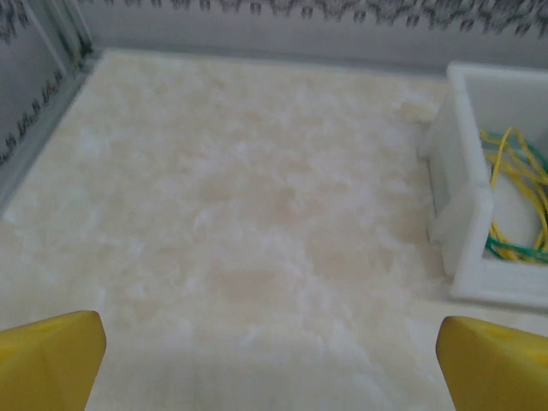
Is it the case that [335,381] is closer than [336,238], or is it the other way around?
[335,381]

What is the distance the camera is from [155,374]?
224 mm

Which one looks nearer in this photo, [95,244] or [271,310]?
[271,310]

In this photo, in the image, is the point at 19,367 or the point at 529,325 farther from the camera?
the point at 529,325

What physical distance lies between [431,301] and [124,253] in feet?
0.79

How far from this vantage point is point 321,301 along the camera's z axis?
0.25 meters

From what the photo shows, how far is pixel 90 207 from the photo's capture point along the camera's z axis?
0.29 meters

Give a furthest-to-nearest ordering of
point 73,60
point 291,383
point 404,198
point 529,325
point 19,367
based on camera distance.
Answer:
point 73,60 > point 404,198 > point 529,325 > point 291,383 > point 19,367

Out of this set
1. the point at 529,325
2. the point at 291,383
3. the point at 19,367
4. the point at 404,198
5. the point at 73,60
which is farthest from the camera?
the point at 73,60

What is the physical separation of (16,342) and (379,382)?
0.22m

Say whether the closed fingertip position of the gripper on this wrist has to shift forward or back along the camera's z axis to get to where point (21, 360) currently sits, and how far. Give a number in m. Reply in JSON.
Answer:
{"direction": "back", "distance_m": 0.028}

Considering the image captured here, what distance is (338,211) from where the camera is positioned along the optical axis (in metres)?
0.29

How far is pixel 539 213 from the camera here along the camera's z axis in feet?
0.93

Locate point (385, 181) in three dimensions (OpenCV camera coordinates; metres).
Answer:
(0.108, -0.024, 0.309)

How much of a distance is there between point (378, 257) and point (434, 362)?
0.08 metres

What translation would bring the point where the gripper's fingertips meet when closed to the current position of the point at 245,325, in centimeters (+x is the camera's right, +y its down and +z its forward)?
(-1.7, 5.0, 14.8)

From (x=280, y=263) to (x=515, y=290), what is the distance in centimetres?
16.2

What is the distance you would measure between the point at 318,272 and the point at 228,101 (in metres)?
0.21

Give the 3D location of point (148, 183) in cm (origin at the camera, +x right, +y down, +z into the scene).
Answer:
(-10.9, -2.3, 30.7)

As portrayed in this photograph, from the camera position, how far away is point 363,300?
0.25 metres

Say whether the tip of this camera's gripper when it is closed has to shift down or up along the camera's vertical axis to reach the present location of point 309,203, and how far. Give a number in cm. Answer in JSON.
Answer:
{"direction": "up", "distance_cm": 3.9}

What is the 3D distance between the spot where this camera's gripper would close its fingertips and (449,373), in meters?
0.05

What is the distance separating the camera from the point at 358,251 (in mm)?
273

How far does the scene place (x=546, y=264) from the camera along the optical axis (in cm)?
23.8

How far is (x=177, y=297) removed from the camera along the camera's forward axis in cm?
25.2

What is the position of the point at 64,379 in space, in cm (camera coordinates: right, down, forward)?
(-4.8, 4.1, 7.9)

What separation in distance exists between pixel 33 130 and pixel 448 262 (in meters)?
0.46
